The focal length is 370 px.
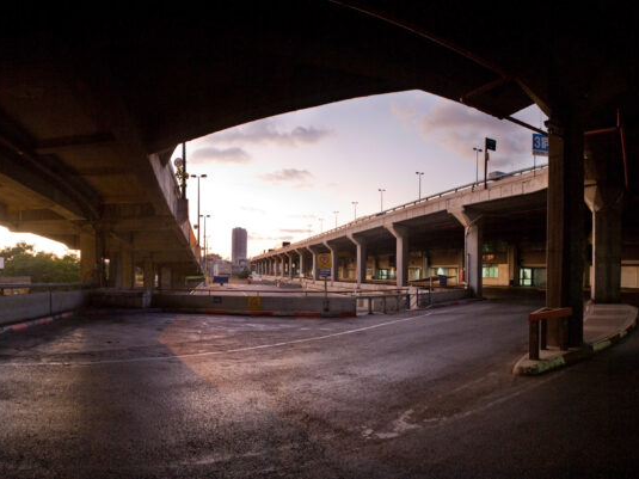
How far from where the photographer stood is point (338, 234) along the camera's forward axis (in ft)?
214

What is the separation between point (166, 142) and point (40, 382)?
9644 mm

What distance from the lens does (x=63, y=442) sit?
176 inches

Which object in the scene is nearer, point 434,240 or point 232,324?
point 232,324

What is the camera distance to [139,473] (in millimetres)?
3759

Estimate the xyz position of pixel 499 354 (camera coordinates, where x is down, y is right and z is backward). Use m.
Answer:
(2.87, 4.48, -9.47)

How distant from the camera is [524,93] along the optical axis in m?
9.79

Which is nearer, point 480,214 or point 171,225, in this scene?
point 171,225

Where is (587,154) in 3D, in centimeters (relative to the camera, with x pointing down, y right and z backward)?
(-446, 1404, -2021)

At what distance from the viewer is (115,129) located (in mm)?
11838

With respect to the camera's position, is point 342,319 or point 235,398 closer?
point 235,398

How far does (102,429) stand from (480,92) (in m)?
9.41

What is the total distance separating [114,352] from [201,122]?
807cm

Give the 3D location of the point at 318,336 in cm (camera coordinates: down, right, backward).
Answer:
(344, -7, -1311)

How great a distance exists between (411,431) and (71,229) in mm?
32324

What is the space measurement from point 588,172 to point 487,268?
136 feet

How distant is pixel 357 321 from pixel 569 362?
392 inches

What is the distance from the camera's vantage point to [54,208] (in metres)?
21.8

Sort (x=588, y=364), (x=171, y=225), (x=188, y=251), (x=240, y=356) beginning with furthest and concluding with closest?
(x=188, y=251) > (x=171, y=225) > (x=240, y=356) > (x=588, y=364)

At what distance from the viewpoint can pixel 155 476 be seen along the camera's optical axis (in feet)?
12.2

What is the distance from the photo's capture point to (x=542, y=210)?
34.1 m

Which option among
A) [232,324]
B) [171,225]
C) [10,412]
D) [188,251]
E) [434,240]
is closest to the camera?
[10,412]

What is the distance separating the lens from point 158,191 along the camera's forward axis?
18516 mm
